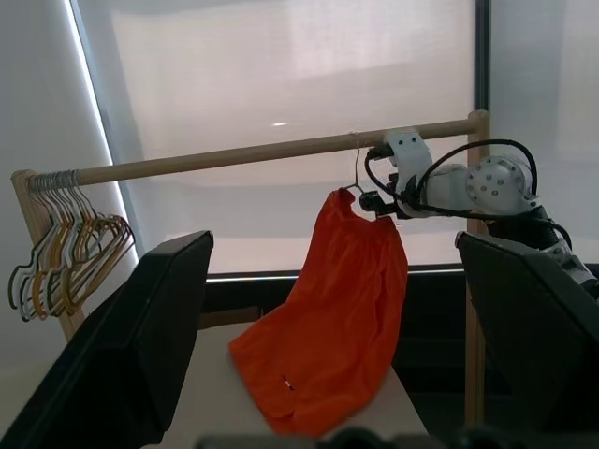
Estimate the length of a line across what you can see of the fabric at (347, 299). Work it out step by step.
True size: about 31.3 cm
Edge pixels: (267, 420), (395, 229)
Size in the image = sqrt((395 - 267)^2 + (420 - 229)^2) = 230 px
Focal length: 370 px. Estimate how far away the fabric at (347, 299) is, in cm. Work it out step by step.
Distance = focal length * true size / size in the image = 370 * 31.3 / 230 = 50.4 cm
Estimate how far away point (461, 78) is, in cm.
102.6
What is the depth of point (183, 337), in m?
0.082
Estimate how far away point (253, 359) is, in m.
0.589
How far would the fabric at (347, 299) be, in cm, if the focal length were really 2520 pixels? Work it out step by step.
Distance = focal length * true size / size in the image = 2520 * 31.3 / 230 = 342.9 cm
